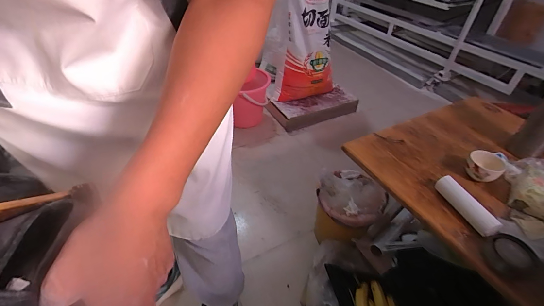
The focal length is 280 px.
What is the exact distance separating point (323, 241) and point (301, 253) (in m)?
0.09

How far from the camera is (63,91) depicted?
350 millimetres

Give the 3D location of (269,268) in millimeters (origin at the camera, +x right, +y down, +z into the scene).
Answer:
(-10, 418, 996)

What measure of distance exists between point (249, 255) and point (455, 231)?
2.282ft

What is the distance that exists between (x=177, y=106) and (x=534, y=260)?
60.8 centimetres

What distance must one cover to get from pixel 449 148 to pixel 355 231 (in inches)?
16.51

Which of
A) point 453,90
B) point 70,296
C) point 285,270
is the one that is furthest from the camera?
point 453,90

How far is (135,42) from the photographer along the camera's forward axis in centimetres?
34.6

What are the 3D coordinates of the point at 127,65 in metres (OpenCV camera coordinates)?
(-0.185, -0.112, 0.350)

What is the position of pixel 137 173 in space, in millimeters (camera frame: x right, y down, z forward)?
(-117, 18, 239)

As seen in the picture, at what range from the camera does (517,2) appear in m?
1.30

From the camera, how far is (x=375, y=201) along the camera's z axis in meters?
0.93

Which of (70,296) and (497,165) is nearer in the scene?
(70,296)

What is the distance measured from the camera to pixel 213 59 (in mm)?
265

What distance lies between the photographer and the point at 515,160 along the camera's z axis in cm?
68.5

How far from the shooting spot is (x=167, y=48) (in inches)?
13.85

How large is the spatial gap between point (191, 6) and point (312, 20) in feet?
4.08

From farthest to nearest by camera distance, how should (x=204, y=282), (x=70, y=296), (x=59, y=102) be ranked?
(x=204, y=282) > (x=59, y=102) > (x=70, y=296)

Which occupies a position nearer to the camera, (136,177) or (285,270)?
(136,177)

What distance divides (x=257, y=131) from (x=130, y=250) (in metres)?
1.41

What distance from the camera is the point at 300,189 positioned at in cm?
125.6

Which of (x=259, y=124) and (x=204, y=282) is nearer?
(x=204, y=282)

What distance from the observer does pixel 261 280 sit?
96.1cm
